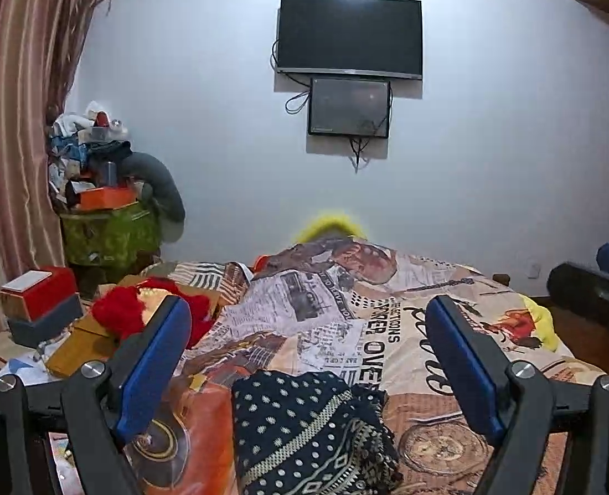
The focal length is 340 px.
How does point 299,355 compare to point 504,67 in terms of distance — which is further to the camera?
point 504,67

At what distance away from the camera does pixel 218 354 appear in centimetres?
58.6

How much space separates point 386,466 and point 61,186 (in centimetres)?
184.2

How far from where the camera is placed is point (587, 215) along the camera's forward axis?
1.612 m

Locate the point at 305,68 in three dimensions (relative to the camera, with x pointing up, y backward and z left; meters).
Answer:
(0.873, -1.509, -0.006)

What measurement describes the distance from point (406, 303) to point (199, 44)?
1684mm

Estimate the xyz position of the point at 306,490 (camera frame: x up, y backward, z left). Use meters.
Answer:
(-0.285, -0.323, -0.001)

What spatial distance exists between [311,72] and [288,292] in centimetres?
116.5

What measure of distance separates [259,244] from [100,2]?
77.00 inches

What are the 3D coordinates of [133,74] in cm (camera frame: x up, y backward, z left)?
(99.6, -164.1, 102.5)

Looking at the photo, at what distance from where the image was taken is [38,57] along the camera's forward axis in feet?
3.932

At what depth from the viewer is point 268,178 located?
1.761 meters

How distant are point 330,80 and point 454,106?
66.8cm

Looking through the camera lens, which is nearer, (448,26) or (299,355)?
(299,355)

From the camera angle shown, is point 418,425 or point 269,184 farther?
point 269,184

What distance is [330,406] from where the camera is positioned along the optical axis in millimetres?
453

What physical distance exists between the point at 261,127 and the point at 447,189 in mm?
1035

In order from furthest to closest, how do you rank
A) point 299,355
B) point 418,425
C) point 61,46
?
1. point 61,46
2. point 299,355
3. point 418,425

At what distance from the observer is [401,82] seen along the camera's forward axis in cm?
153.6

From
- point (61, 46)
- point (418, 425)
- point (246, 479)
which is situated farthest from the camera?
point (61, 46)

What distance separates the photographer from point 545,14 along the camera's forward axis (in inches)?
50.49

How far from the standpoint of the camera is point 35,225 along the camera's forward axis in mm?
1346

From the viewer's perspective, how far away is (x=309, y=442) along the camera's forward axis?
395mm
